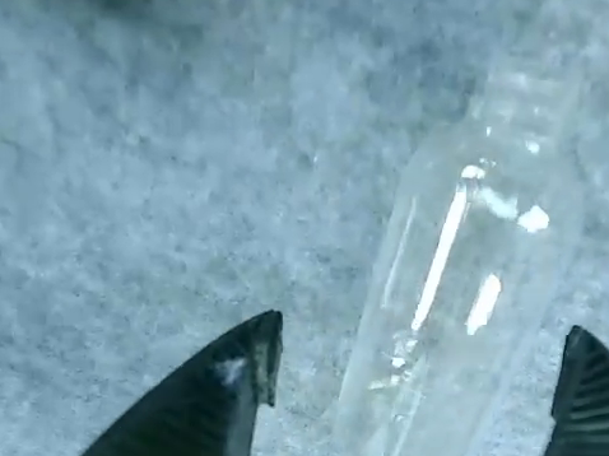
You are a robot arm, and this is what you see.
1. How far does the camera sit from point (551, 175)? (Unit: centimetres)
14.5
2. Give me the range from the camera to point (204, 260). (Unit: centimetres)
17.0
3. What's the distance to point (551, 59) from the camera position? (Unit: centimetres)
13.2
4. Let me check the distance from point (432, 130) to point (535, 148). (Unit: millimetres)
27
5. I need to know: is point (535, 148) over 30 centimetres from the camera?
no
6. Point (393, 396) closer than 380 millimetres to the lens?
yes
